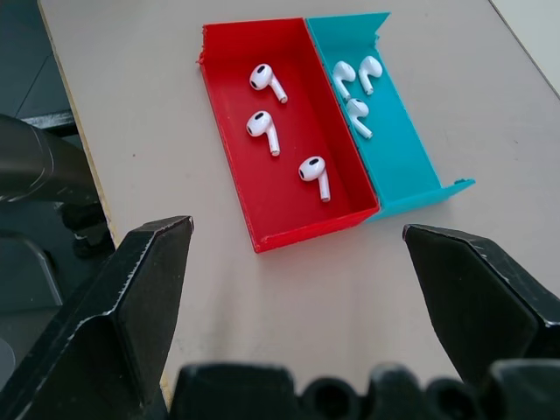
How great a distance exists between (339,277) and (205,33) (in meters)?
0.180

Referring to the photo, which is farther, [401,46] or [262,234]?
[401,46]

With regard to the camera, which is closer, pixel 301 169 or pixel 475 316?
pixel 475 316

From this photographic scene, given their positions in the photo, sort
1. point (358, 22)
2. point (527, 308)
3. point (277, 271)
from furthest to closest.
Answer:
point (358, 22) > point (277, 271) > point (527, 308)

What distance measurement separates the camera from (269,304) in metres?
0.202

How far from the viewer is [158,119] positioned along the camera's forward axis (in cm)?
23.0

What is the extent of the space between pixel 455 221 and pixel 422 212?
0.083 ft

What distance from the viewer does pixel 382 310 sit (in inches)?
8.36

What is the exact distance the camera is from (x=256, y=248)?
8.02 inches

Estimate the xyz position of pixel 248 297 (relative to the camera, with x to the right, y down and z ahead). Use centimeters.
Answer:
(-1.6, 5.2, 20.1)

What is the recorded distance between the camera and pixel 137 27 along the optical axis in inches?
9.88

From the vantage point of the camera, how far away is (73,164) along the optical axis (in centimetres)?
46.0

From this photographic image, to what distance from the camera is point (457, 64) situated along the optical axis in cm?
29.9

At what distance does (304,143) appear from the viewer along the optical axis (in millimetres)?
242

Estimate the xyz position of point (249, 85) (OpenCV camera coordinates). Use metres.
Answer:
(-0.018, -0.090, 0.250)

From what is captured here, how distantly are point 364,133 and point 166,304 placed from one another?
0.209m

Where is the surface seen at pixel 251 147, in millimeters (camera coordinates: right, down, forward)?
(-16, -42, 233)

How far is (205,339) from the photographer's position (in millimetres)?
190

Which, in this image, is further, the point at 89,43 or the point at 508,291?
the point at 89,43

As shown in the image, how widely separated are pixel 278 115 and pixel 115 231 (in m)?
0.132

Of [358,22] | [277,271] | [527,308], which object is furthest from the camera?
[358,22]

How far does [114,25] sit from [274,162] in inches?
6.08

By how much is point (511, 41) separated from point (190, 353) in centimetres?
38.3
